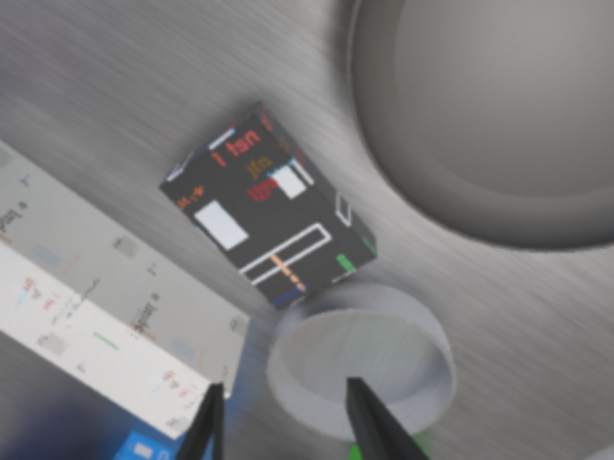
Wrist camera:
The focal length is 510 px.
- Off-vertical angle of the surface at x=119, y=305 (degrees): 1°
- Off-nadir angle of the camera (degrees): 33°
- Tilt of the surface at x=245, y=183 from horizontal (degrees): 0°
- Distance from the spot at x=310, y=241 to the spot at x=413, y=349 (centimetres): 8cm
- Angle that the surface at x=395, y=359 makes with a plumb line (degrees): 90°
